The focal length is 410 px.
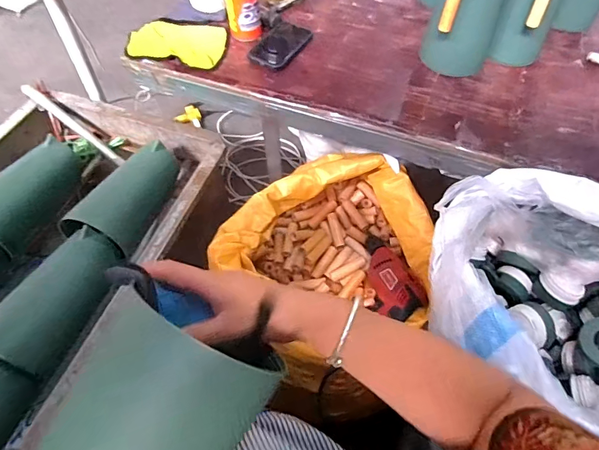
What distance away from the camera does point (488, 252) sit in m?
0.74

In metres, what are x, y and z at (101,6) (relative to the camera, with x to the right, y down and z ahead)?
(-0.953, -1.059, 2.003)

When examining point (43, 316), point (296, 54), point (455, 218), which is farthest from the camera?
point (296, 54)

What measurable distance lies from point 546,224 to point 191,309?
0.57 m

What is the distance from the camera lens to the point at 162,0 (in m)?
2.21

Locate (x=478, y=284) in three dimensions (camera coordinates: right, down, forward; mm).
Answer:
(256, 84, 566)

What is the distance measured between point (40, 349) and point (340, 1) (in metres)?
0.92

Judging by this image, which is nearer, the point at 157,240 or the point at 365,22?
the point at 157,240

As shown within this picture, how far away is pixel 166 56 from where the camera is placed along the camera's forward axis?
805 millimetres

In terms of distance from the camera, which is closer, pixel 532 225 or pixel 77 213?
pixel 532 225

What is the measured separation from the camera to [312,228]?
3.056ft

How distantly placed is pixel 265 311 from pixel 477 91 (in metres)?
0.66

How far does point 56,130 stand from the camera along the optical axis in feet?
3.25

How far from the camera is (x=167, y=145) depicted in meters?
0.95

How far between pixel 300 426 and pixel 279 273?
350mm

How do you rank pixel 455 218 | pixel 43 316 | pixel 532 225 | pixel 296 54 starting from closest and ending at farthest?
1. pixel 455 218
2. pixel 532 225
3. pixel 43 316
4. pixel 296 54

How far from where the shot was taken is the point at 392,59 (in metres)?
0.82

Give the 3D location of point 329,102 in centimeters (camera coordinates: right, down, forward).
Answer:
(5.8, -22.9, 74.3)

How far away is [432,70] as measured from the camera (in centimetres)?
78.9

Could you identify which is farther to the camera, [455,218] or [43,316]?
[43,316]

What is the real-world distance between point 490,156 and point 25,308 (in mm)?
806

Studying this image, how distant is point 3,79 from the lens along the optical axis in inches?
73.88

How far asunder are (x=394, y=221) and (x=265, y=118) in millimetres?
345
